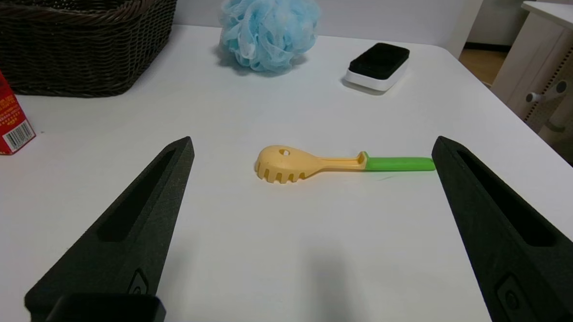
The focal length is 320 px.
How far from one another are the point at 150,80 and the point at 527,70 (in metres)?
1.46

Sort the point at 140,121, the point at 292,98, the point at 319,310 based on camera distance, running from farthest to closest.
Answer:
1. the point at 292,98
2. the point at 140,121
3. the point at 319,310

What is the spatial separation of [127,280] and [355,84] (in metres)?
0.43

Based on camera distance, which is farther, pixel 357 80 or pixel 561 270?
pixel 357 80

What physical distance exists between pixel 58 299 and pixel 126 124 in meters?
0.30

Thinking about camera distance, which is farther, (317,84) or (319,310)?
(317,84)

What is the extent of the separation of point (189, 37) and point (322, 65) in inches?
9.47

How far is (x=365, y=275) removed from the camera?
0.713ft

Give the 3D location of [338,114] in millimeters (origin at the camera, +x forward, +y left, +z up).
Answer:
(386, -64, 56)

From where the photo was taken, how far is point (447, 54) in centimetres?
59.4

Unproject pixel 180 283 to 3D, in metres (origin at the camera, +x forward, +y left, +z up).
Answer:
(0.201, 0.068, -0.078)

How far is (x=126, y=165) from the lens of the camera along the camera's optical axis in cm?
28.3

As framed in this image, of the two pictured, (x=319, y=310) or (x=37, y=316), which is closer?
(x=37, y=316)

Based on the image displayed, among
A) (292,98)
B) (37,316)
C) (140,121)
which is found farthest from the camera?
(292,98)

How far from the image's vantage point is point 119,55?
343 millimetres

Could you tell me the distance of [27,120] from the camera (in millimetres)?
292

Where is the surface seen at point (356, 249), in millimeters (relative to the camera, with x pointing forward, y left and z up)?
(234, -52, -66)

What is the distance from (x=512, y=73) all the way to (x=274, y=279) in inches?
61.52

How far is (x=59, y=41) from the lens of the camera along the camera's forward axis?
31.1 cm

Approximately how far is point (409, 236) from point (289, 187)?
105 millimetres

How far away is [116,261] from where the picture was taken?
0.232ft

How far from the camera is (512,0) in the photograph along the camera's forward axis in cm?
276.6

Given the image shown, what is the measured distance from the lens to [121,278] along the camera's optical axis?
70mm
